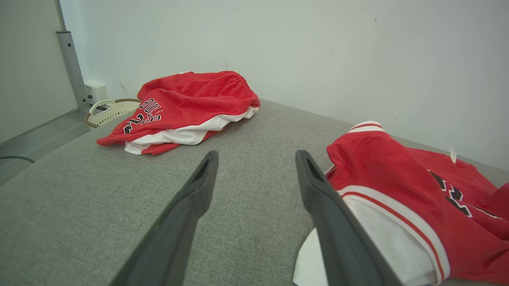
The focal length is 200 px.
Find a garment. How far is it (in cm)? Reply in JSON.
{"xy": [193, 102], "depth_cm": 28.4}
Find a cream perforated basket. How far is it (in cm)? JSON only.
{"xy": [124, 105], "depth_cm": 74.2}
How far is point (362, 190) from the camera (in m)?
0.185
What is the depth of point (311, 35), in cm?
53.3
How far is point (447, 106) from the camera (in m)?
0.522
